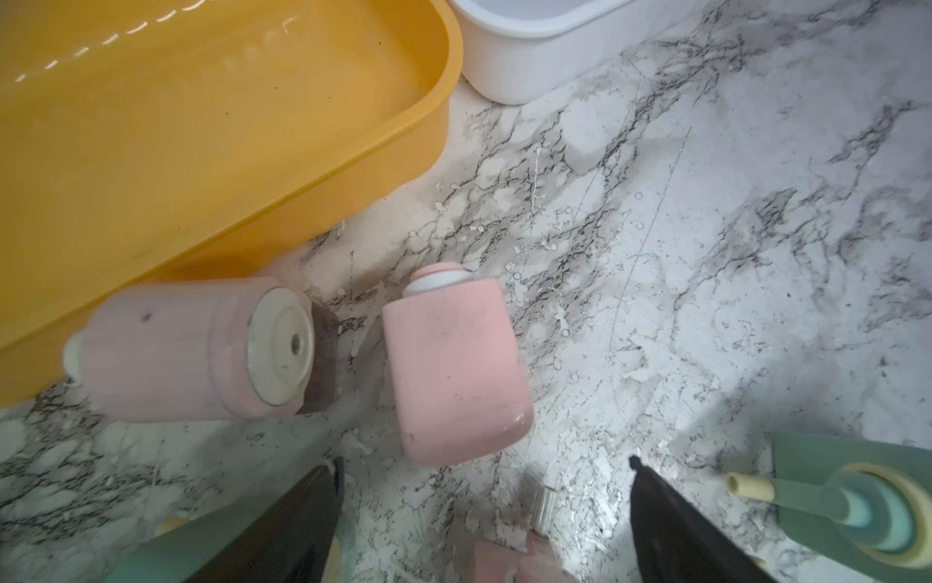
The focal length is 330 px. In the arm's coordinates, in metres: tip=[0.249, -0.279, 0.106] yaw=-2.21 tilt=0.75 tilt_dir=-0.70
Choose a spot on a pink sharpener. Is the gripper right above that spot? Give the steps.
Pink sharpener: pixel (453, 368)
Where the gripper would land: (473, 463)
Error right in the image ≈ -0.007 m
Error up in the image ≈ 0.032 m
Image right, in the arm's axes = (cos(yaw), sin(yaw)) = (cos(-2.21), sin(-2.21)) = (-0.597, -0.803)
Image up, in the arm's axes = (-sin(yaw), cos(yaw)) = (0.803, -0.597)
Move = error right × image right + error up × image up = -0.007 × (-0.597, -0.803) + 0.032 × (0.803, -0.597) = (0.030, -0.013) m
New position = tip + move = (0.249, -0.279) + (0.030, -0.013) = (0.279, -0.292) m
Distance to move = √(0.030² + (-0.013)²) = 0.033 m
Lined up (within 0.02 m)? 0.033 ≥ 0.02, so no
